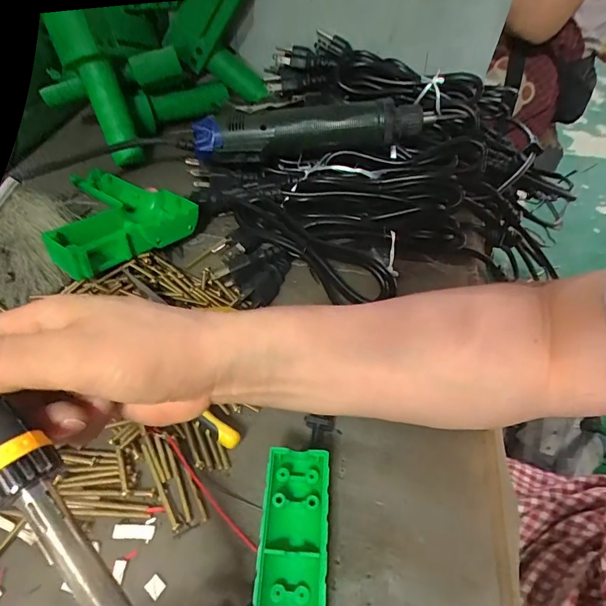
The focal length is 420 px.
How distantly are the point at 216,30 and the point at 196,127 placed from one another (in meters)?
0.144

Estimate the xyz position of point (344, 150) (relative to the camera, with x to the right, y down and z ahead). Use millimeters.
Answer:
(41, -151, 414)

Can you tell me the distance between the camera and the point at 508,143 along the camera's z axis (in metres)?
0.493

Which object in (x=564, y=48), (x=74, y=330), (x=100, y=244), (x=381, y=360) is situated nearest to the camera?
(x=74, y=330)

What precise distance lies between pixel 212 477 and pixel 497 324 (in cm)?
19.1

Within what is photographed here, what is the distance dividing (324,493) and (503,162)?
398 millimetres

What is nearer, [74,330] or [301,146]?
[74,330]

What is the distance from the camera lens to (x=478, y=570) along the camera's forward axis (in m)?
0.226

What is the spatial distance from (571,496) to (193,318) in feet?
1.157

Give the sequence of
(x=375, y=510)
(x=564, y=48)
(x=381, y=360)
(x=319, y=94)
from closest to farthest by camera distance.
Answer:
1. (x=381, y=360)
2. (x=375, y=510)
3. (x=319, y=94)
4. (x=564, y=48)

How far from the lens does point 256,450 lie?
0.265 metres

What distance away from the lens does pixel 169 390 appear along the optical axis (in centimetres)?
17.1

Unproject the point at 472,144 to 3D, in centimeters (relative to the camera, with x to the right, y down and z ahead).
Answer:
(16.7, -15.6, 41.0)

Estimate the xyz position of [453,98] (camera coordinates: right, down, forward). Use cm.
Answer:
(16.9, -23.0, 46.9)

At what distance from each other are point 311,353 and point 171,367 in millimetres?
66

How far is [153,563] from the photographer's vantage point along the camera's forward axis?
0.742 feet

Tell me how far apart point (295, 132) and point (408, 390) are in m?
0.276

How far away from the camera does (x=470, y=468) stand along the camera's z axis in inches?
10.48

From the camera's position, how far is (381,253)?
1.284ft

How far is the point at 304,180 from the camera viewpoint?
41.8 cm

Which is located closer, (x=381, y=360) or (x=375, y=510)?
(x=381, y=360)

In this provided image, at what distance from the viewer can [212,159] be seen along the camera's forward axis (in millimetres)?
417

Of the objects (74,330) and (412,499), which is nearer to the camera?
(74,330)
